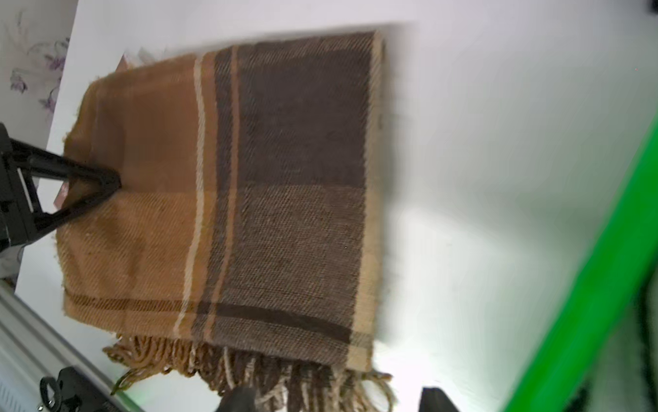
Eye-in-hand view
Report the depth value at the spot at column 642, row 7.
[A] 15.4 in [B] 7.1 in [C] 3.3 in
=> [B] 7.1 in
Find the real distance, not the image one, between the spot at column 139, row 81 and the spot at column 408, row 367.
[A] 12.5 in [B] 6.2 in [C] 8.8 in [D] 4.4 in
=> [A] 12.5 in
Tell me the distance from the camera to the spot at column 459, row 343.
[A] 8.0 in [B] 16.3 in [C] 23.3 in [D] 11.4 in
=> [A] 8.0 in
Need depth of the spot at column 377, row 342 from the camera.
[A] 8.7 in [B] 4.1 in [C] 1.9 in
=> [A] 8.7 in
